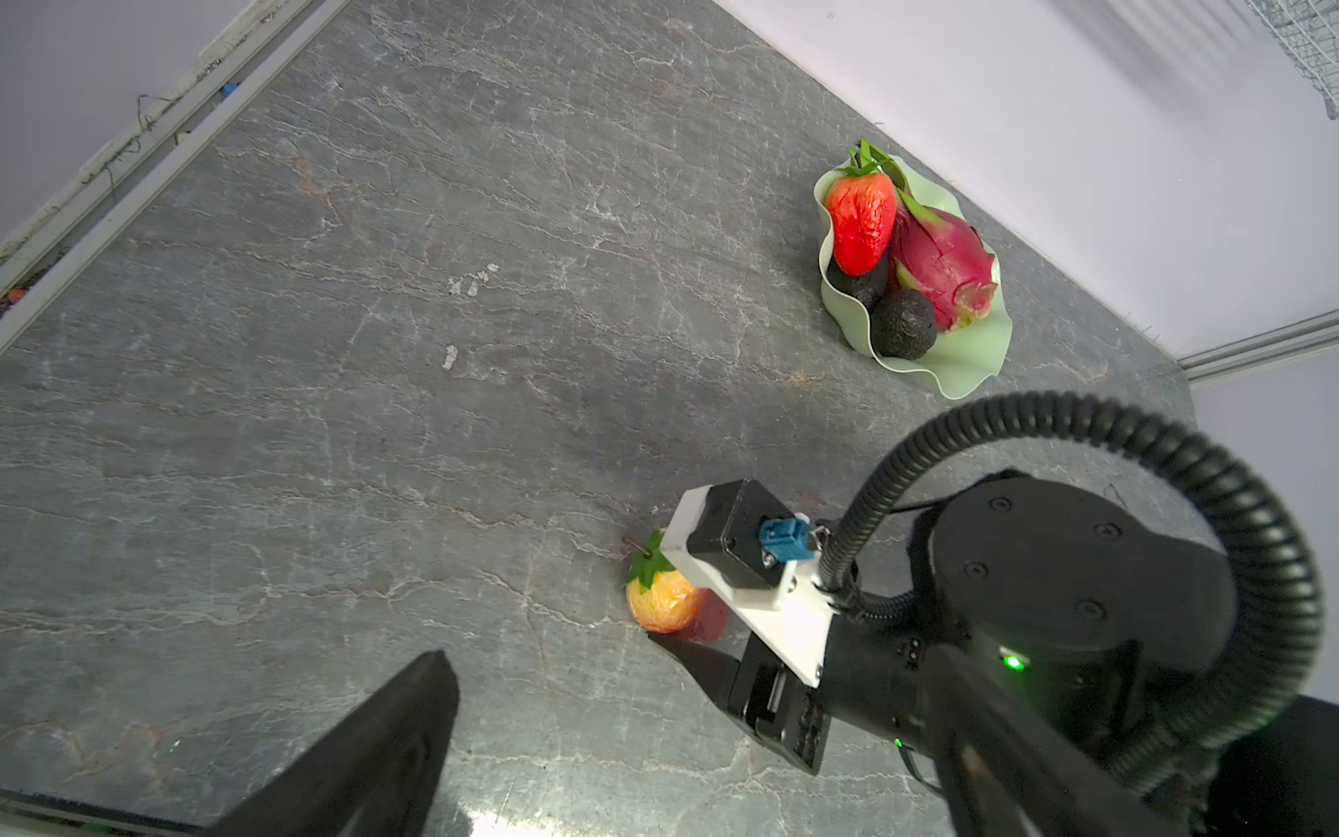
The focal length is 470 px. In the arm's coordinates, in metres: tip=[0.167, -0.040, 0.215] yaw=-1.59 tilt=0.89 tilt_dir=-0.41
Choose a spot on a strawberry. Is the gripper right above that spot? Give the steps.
Strawberry: at (862, 196)
Where the gripper would land: (519, 622)
Offset right in the image: about 0.222 m
Offset up in the image: about 0.293 m
Image right, in the arm's axes = (cos(yaw), sin(yaw)) = (cos(-1.59), sin(-1.59)) = (-0.019, -1.000)
Image up, in the arm's axes = (-sin(yaw), cos(yaw)) = (1.000, -0.019)
Move = offset right * image right + offset up * image up = 0.222 * (-0.019, -1.000) + 0.293 * (1.000, -0.019) = (0.289, -0.228) m
Target = tip + move = (0.167, -0.040) + (0.289, -0.228) = (0.456, -0.268) m
Length of the move = sqrt(0.289^2 + (-0.228)^2) = 0.368 m
Lined up (within 0.02 m)? 0.368 >= 0.02, so no
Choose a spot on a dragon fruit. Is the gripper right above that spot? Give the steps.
Dragon fruit: at (941, 263)
Where the gripper would land: (519, 622)
Offset right in the image: about 0.314 m
Offset up in the image: about 0.264 m
Image right, in the arm's axes = (cos(yaw), sin(yaw)) = (cos(-1.59), sin(-1.59)) = (-0.019, -1.000)
Image up, in the arm's axes = (-sin(yaw), cos(yaw)) = (1.000, -0.019)
Move = offset right * image right + offset up * image up = 0.314 * (-0.019, -1.000) + 0.264 * (1.000, -0.019) = (0.258, -0.319) m
Target = tip + move = (0.167, -0.040) + (0.258, -0.319) = (0.425, -0.359) m
Length of the move = sqrt(0.258^2 + (-0.319)^2) = 0.410 m
Lined up (within 0.02 m)? 0.410 >= 0.02, so no
